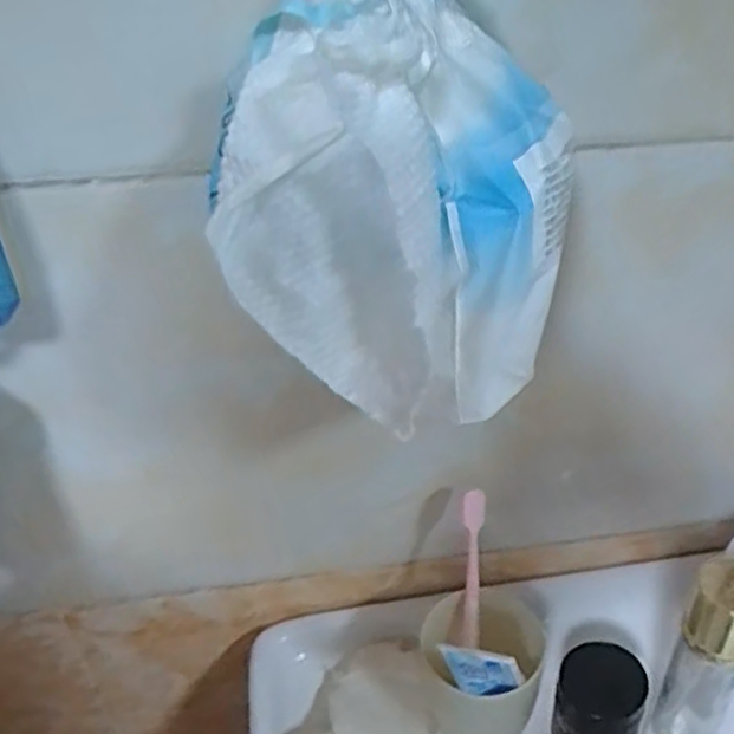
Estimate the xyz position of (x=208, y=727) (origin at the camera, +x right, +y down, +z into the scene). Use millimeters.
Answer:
(-136, 311, 697)

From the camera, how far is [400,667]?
0.57 metres

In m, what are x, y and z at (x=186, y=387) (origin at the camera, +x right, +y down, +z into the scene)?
(-0.102, 0.012, 0.474)

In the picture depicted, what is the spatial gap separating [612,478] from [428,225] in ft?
1.12

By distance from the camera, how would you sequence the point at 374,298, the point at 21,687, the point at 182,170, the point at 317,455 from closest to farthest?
the point at 374,298
the point at 182,170
the point at 317,455
the point at 21,687

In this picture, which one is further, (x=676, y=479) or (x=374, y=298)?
(x=676, y=479)

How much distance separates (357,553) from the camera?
22.70 inches

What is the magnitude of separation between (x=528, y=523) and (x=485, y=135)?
13.43 inches

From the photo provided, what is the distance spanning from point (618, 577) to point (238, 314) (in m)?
0.37

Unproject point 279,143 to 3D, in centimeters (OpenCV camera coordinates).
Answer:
(-2.8, -7.2, 27.3)

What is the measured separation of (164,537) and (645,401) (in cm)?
32.6

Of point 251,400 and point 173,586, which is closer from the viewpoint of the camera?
point 251,400

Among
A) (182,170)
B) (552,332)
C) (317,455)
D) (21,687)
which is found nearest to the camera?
(182,170)

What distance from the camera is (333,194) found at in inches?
11.06

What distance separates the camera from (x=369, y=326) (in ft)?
0.98

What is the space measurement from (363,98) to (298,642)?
0.43 metres

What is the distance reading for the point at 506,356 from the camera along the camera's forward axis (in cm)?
31.7

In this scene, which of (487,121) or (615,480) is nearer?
(487,121)

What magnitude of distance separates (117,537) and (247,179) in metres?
0.34

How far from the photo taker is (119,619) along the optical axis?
58.6 cm

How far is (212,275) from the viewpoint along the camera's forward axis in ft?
1.37

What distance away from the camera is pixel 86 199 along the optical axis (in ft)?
1.28

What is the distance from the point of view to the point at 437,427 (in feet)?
1.68
